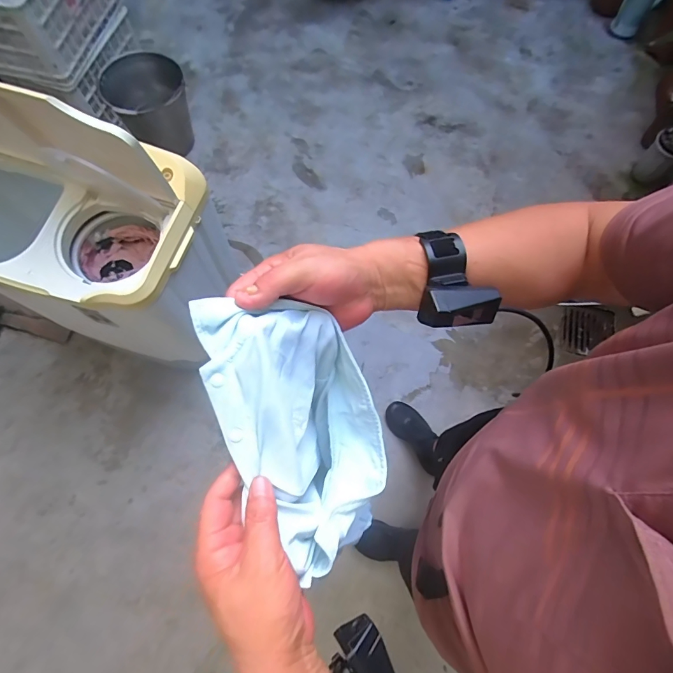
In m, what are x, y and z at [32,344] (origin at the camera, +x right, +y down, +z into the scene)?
(-1.044, 0.027, 1.350)

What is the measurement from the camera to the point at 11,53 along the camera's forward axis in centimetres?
125.7

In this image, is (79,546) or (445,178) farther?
(445,178)

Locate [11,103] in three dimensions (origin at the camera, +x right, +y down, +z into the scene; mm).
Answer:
(-566, -405, 685)

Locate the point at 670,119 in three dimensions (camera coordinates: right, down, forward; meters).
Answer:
(1.354, -0.879, 1.594)

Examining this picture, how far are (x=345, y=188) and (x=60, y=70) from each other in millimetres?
1037

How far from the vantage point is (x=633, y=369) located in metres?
0.24

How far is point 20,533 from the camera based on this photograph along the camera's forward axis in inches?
48.03

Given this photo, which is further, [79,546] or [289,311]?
[79,546]

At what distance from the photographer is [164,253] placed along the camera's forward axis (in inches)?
32.77

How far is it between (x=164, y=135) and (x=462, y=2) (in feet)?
4.93

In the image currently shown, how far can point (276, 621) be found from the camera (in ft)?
0.84

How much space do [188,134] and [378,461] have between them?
150.5cm

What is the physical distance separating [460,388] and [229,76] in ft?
5.35

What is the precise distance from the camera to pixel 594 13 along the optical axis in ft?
6.36

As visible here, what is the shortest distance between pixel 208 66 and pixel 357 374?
6.198ft

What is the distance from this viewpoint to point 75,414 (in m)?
1.33

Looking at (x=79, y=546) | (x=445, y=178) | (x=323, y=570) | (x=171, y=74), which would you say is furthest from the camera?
(x=445, y=178)

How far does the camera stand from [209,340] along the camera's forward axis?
29.5 cm

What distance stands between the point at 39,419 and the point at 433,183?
5.664ft

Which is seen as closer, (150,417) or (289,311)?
(289,311)

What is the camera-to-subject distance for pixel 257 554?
271 mm

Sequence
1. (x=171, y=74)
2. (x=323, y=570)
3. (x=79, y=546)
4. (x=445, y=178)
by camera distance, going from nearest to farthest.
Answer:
(x=323, y=570)
(x=79, y=546)
(x=171, y=74)
(x=445, y=178)
